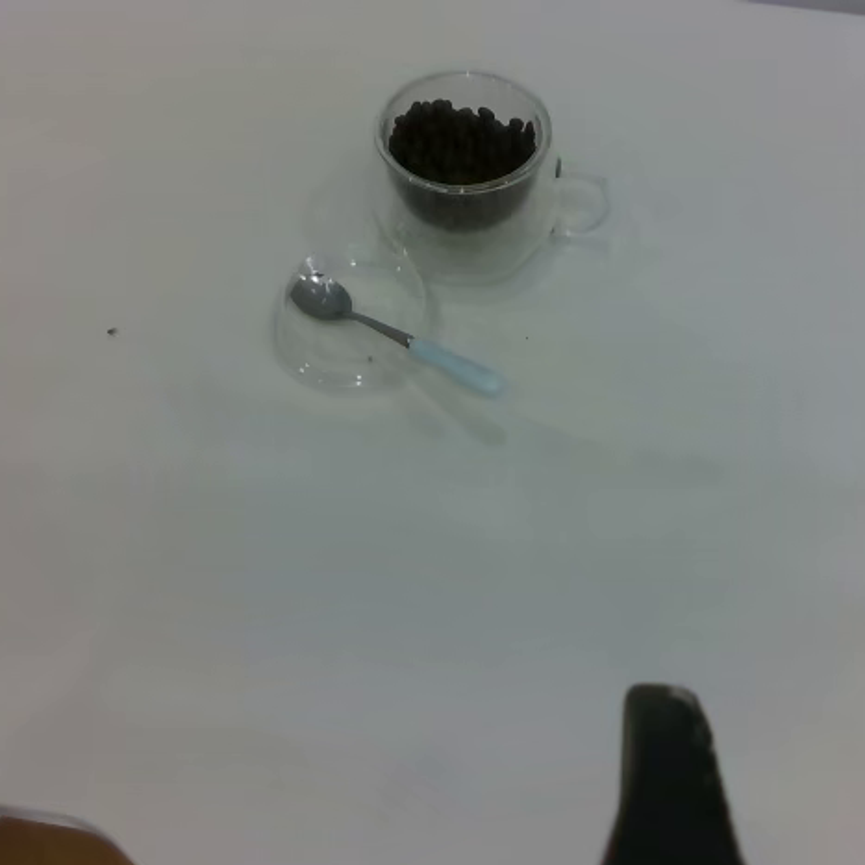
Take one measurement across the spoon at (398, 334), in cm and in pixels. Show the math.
Real span ≈ 12.6 cm
Edge pixels: (292, 282), (503, 387)
Apparent span = sqrt((503 - 292)^2 + (387 - 282)^2) = 236 px
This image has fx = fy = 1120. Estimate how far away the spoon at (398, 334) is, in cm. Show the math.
Distance = focal length * real span / apparent span = 1120 * 12.6 / 236 = 59.8 cm
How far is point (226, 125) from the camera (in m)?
0.663
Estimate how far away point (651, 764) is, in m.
0.105
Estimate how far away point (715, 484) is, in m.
0.538
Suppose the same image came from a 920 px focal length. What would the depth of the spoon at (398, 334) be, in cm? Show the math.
Distance = focal length * real span / apparent span = 920 * 12.6 / 236 = 49.1 cm
